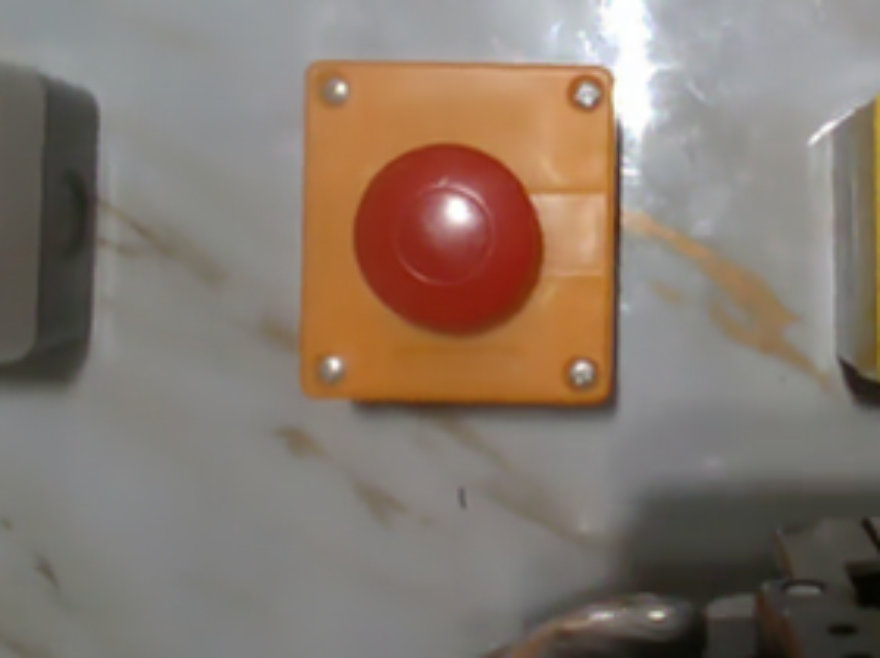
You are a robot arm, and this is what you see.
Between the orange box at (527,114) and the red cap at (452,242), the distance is 41 mm.
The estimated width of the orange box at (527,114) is 71 mm.
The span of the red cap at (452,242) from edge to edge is 39 mm.
